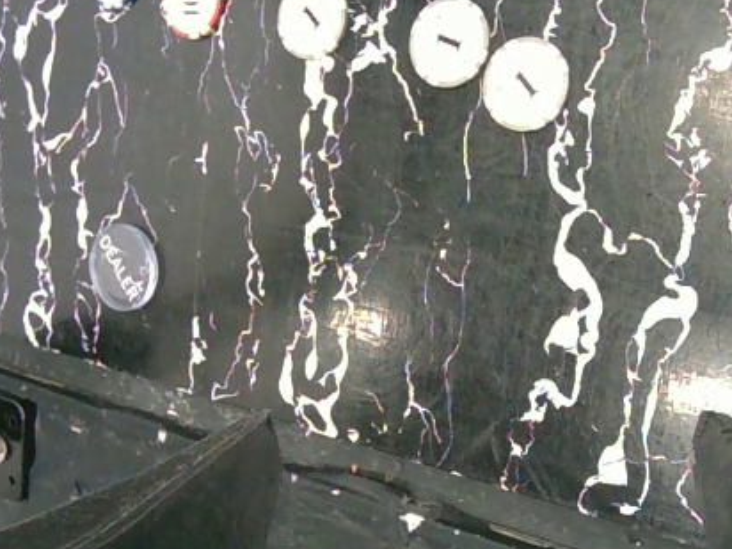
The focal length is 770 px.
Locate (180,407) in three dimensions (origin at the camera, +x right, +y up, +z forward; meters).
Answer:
(-0.105, -0.078, 0.463)

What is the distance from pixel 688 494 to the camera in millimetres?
302

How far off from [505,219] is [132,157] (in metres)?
0.233

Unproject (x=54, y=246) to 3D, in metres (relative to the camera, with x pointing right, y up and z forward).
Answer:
(-0.187, 0.016, 0.511)

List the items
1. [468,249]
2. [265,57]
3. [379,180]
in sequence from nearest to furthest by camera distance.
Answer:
[468,249] < [379,180] < [265,57]

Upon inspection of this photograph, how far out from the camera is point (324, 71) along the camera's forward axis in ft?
1.287

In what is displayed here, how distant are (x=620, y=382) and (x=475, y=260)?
8.6 centimetres

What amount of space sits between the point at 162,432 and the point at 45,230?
0.482 ft

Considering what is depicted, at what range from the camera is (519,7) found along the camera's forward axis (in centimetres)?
33.4

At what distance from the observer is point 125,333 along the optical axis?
48.1 centimetres

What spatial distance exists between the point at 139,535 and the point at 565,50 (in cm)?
28.5

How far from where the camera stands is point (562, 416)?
1.088 ft

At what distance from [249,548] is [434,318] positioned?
0.240 m

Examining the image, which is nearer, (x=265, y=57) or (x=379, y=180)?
(x=379, y=180)

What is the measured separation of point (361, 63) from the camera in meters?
0.380

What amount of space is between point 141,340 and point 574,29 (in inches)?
11.84

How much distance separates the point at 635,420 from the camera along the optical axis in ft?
1.029

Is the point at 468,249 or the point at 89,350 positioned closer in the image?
the point at 468,249

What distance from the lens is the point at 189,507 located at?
0.352 ft

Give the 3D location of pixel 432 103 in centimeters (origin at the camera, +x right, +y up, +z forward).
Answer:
(3.2, 7.8, 36.0)

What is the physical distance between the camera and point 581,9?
31.9cm

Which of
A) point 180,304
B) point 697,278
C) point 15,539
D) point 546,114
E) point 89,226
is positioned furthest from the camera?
point 89,226

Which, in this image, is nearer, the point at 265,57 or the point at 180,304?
the point at 265,57
